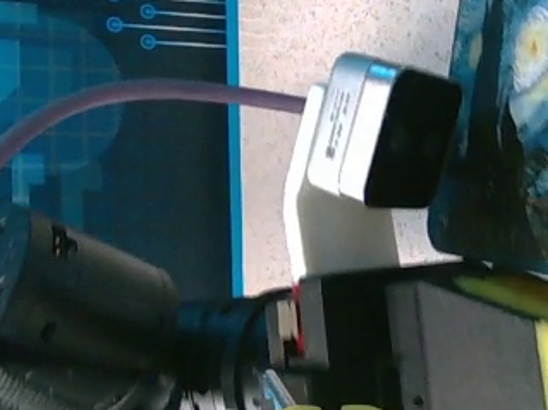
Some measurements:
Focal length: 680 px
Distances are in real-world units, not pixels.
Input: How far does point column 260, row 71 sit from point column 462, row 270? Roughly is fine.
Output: The distance of point column 462, row 270 from point column 260, row 71 is about 533 mm.
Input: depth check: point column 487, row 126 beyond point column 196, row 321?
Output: no
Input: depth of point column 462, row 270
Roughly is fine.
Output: In camera coordinates, point column 462, row 270 has a depth of 196 mm.
